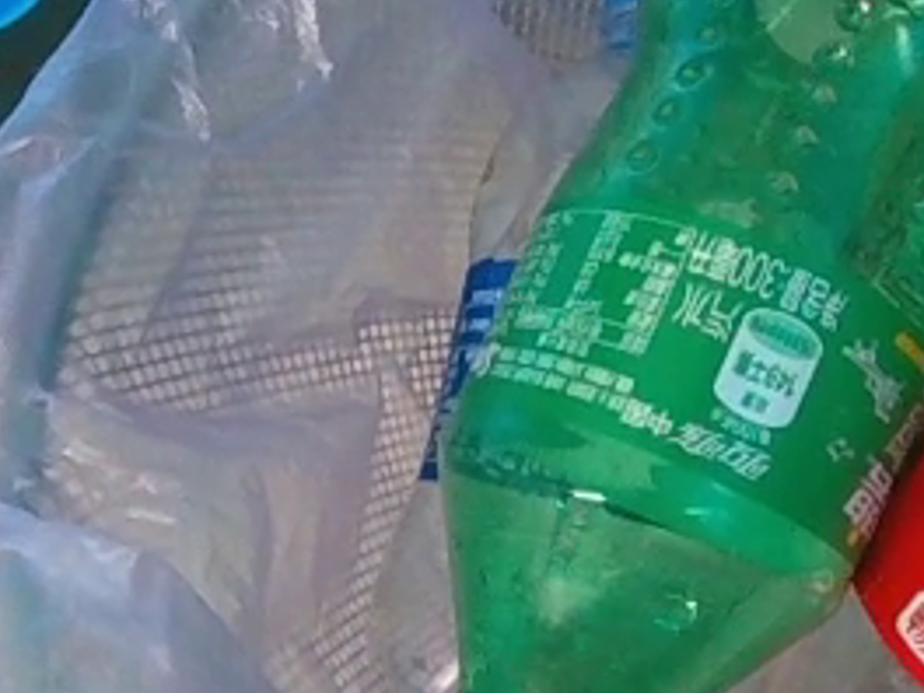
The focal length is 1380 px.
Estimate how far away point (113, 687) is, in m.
0.174
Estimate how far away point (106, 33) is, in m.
0.220
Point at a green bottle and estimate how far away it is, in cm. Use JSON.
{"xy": [687, 407], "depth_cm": 17.3}
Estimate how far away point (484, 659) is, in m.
0.191
